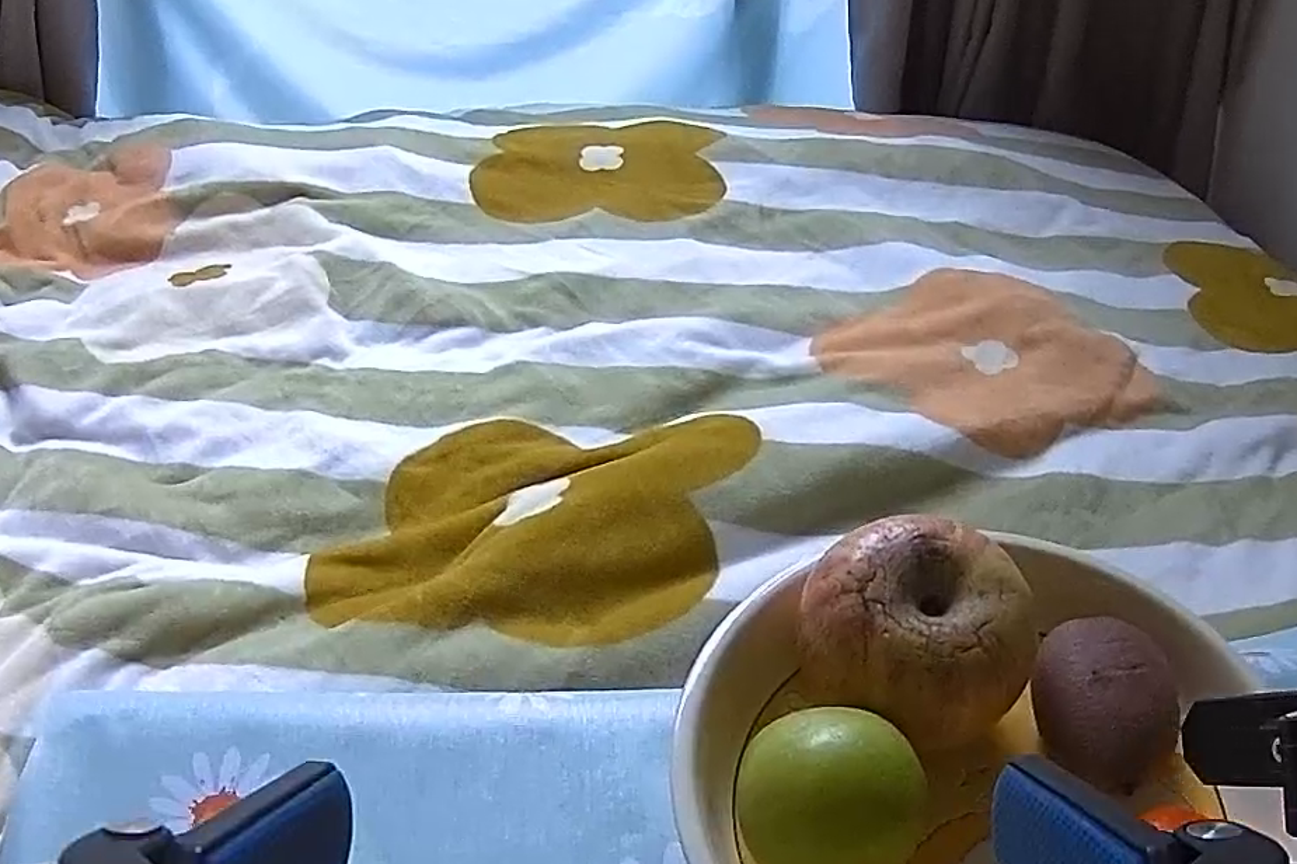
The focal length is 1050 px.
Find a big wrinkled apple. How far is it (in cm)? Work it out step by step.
Pixel: (916, 623)
Edge pixels: (809, 575), (1028, 675)
Span in the image = sqrt((1028 - 809)^2 + (675 - 575)^2) = 241 px
Physical span: about 7.1 cm
Distance from the camera = focal length * physical span / span in the image = 1050 * 7.1 / 241 = 30.9 cm
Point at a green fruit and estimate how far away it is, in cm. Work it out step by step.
Pixel: (830, 793)
Edge pixels: (735, 800), (926, 800)
Span in the image = 926 - 735 = 191 px
Physical span: about 5.1 cm
Distance from the camera = focal length * physical span / span in the image = 1050 * 5.1 / 191 = 28.0 cm
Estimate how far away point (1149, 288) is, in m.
0.957
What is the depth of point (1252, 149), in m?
1.224
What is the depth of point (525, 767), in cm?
32.0
